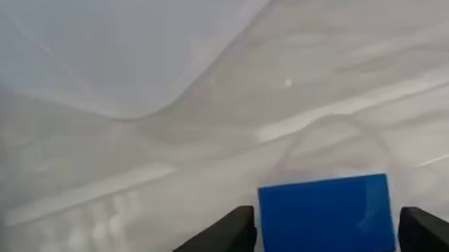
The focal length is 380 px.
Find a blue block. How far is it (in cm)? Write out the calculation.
Position in the image: (326, 227)
Edges: (261, 235), (392, 220)
Span in pixels = √((392 - 261)² + (235 - 220)²) = 132 px
Actual span ≈ 3.5 cm
Distance from the camera = focal length · actual span / span in pixels = 380 · 3.5 / 132 = 10.1 cm
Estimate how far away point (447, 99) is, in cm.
12.3
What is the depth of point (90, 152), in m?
0.12
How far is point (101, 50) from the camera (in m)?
0.13
